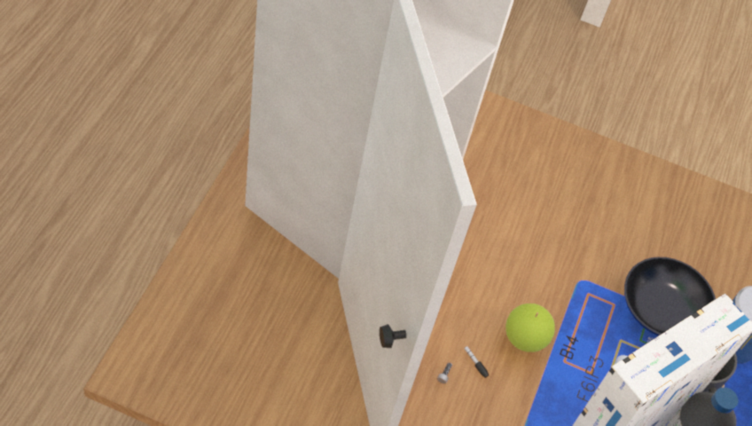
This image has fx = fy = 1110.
[INFO] the bowl at (665, 293) distance from lens: 1.70 meters.
[INFO] proximity winner the surface at (329, 255) vs the surface at (104, 410): The surface at (329, 255).
[INFO] 3D dist the plug at (477, 363) to the bowl at (665, 293): 0.33 meters.
[INFO] the surface at (67, 366) / the surface at (104, 410) distance: 0.13 meters.
[INFO] the plug at (477, 363) observed depth: 1.58 meters.
[INFO] the surface at (67, 366)-the surface at (235, 130) closer to camera: The surface at (67, 366).
[INFO] deeper object, the surface at (265, 106) vs the surface at (466, 142): The surface at (466, 142).
[INFO] distance from camera to the surface at (748, 309): 1.57 meters.
